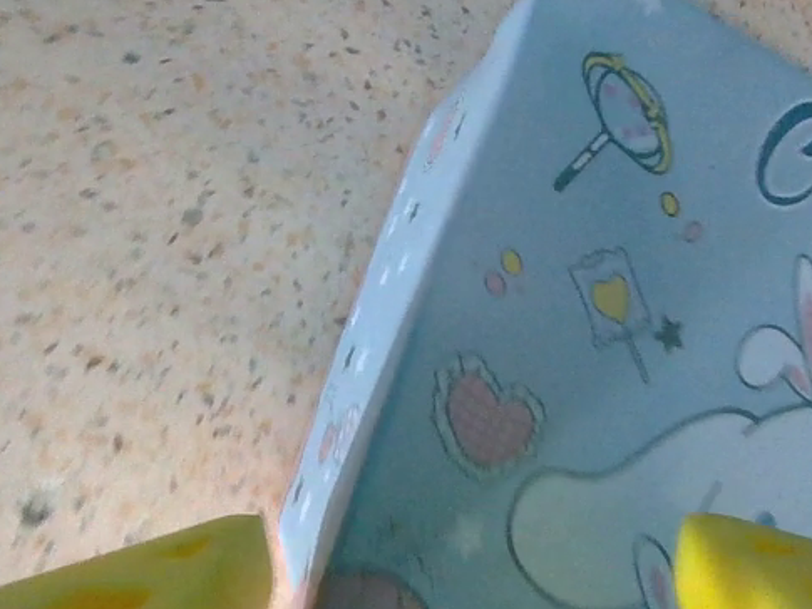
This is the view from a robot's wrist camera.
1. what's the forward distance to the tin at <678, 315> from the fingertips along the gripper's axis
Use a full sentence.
Along the gripper's pointing direction, the tin at <678, 315> lies ahead of the fingertips by 30 mm.
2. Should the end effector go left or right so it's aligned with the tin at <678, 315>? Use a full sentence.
Horizontally, the tin at <678, 315> is offset from the gripper to the right.
